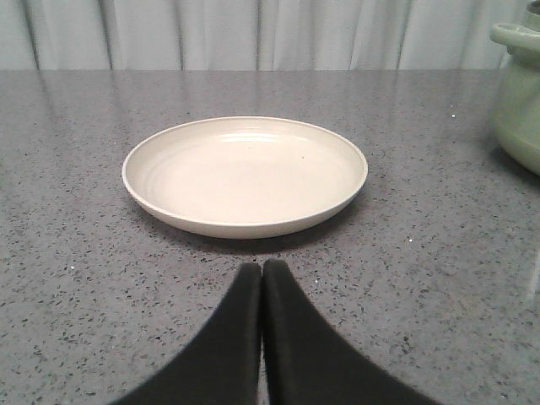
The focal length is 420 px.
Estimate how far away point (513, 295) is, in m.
0.249
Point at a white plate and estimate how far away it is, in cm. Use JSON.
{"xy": [234, 177], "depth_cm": 36.4}
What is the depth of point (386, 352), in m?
0.213
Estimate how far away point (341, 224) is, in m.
0.311
